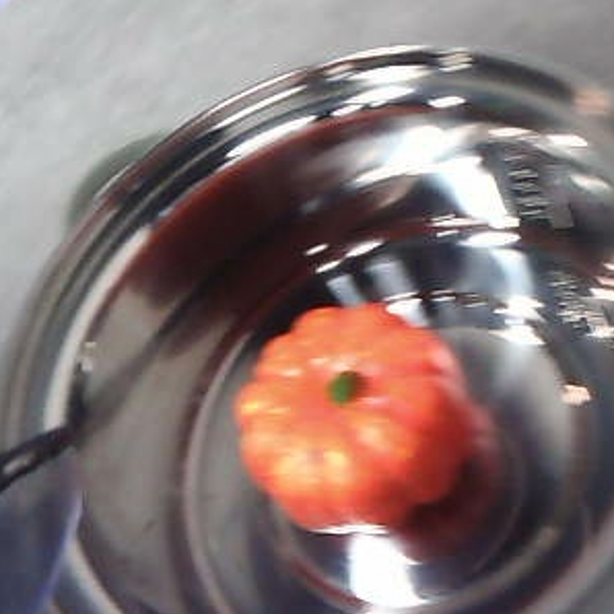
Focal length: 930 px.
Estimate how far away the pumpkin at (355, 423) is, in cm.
31.0
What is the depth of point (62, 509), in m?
0.100
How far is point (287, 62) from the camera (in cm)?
57.2
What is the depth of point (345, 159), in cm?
35.9
